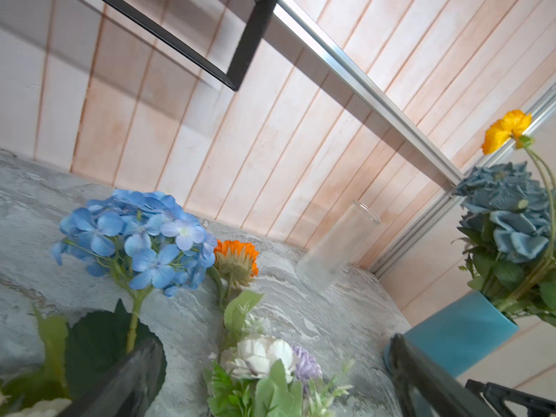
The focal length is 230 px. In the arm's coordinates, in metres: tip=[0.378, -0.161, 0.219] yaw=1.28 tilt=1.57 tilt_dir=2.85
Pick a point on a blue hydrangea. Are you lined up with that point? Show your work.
Blue hydrangea: at (134, 236)
Spot straight below the gripper: below the image
Gap right in the image ~ -0.096 m
Gap up in the image ~ 0.133 m
Image right, in the arm's axes = (cos(yaw), sin(yaw)) = (cos(1.28), sin(1.28)) = (0.287, 0.958)
Image up, in the arm's axes = (-sin(yaw), cos(yaw)) = (-0.958, 0.287)
Move = gap right * image right + gap up * image up = -0.096 * (0.287, 0.958) + 0.133 * (-0.958, 0.287) = (-0.155, -0.054) m
Target = tip + move = (0.378, -0.161) + (-0.155, -0.054) = (0.223, -0.215) m
Distance to move = sqrt((-0.155)**2 + (-0.054)**2) = 0.164 m
Lined up (within 0.02 m)? 0.164 >= 0.02, so no
